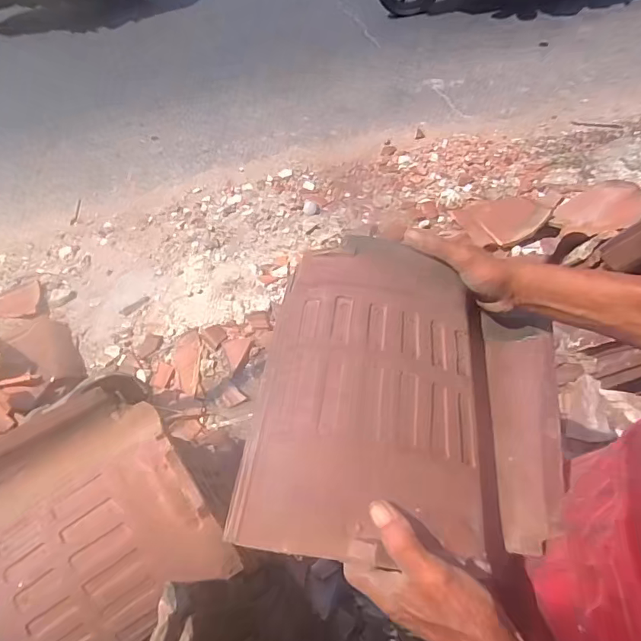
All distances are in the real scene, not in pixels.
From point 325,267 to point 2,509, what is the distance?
1.686ft

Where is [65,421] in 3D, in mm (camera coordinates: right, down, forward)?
(-356, 141, 640)

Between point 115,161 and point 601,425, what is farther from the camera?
point 115,161

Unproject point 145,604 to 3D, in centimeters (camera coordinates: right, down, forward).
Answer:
(-21.2, 34.3, 56.0)

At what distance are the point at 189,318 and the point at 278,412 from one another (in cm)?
133.3

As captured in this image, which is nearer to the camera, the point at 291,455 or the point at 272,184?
the point at 291,455

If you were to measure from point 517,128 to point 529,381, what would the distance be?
225.3 centimetres

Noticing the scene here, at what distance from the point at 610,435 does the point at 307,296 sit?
1.314 metres

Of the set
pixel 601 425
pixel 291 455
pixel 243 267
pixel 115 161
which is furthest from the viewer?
pixel 115 161

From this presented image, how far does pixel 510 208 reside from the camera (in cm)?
188.1

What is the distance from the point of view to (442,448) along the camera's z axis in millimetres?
426

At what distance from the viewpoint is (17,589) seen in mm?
536

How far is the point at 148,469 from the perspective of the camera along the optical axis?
0.606 metres

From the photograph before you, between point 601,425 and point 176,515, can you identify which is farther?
point 601,425

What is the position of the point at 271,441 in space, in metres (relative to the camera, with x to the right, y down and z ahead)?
(-0.043, 0.105, 0.402)

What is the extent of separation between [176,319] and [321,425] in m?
1.374

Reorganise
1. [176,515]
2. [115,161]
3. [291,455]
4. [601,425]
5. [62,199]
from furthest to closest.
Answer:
[115,161] > [62,199] > [601,425] > [176,515] > [291,455]

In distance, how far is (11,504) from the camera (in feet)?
1.920

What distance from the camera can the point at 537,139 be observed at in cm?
229.7

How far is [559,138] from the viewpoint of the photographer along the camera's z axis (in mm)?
2298

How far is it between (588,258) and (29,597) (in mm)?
1481

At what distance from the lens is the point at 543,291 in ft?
1.611

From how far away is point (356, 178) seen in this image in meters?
2.141
